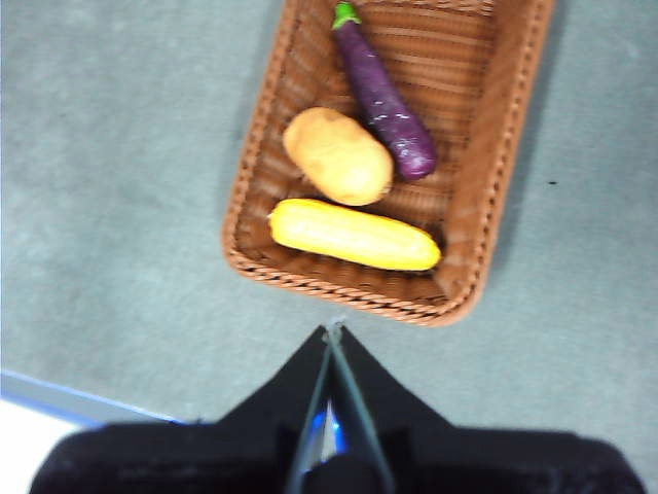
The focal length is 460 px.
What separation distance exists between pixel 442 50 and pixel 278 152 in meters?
0.163

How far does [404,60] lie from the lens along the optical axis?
395mm

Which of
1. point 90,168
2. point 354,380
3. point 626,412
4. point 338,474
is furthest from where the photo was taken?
point 90,168

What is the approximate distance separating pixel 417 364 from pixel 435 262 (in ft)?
0.285

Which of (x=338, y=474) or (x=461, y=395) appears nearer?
(x=338, y=474)

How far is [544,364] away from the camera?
0.355 m

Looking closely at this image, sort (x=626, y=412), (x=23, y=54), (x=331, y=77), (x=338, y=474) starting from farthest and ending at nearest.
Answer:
(x=23, y=54)
(x=331, y=77)
(x=626, y=412)
(x=338, y=474)

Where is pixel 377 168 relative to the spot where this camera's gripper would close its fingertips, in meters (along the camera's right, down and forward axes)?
(0.029, -0.080, 0.192)

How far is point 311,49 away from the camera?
0.379 m

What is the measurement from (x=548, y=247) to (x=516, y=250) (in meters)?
0.024

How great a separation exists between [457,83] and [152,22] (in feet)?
0.983

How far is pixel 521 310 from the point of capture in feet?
1.191

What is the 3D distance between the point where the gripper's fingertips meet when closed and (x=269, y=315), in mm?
272

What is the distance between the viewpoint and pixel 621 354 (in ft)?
1.139

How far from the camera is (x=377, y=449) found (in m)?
0.074

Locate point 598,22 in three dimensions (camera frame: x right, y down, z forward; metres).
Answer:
(0.213, -0.182, 0.379)

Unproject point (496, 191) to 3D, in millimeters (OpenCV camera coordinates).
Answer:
(108, -36, 315)

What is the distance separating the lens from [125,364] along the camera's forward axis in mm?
413

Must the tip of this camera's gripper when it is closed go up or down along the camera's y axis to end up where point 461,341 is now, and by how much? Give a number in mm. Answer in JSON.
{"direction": "down", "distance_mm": 50}

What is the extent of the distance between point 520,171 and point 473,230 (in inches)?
3.74

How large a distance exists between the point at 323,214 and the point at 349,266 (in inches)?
1.88

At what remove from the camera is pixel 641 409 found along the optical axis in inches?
13.41

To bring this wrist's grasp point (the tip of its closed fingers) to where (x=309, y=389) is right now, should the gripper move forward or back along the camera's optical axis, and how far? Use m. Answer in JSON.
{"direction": "back", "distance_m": 0.043}

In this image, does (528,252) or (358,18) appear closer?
(528,252)

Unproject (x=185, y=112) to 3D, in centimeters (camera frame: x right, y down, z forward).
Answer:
(-14.2, -12.4, 43.5)

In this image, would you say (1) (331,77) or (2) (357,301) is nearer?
(2) (357,301)

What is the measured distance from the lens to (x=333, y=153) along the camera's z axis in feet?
1.075
